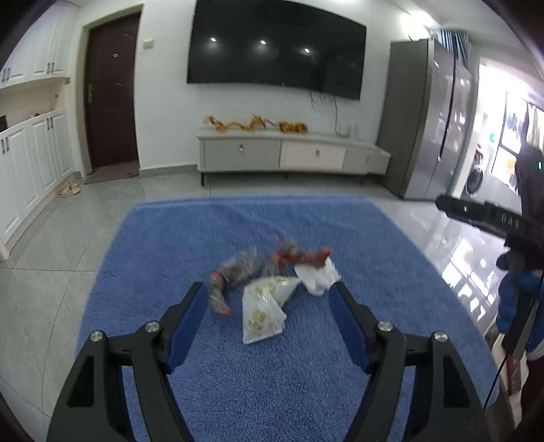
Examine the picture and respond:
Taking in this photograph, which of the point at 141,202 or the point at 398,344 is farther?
the point at 141,202

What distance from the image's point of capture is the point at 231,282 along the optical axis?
25.4cm

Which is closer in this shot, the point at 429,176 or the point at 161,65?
the point at 161,65

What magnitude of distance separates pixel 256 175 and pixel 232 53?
1.110 meters

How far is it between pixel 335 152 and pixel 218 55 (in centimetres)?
128.9

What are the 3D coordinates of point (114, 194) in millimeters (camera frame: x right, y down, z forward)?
(-1306, -300, 1397)

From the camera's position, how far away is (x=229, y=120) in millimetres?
1557

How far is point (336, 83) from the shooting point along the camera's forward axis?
1484mm

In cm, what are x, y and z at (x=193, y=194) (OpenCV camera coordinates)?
(-55.6, -25.7, 144.9)

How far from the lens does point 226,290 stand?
252mm

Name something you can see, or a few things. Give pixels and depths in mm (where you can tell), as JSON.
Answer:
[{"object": "low TV cabinet", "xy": [292, 156], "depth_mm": 1625}, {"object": "brown door", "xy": [112, 95]}, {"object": "crumpled white tissue", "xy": [318, 277], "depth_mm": 251}, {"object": "grey fridge", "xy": [428, 129], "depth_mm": 1331}, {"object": "blue rug", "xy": [163, 245], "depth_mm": 302}]

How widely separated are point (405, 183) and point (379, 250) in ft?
5.998

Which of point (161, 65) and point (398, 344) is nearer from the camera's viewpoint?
point (398, 344)

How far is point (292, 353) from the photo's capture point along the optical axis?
19.1 centimetres

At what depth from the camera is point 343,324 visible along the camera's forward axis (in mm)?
86

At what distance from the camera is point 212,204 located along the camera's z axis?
0.410 metres

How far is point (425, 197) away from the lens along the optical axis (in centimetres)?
182.6

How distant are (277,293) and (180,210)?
0.886 feet
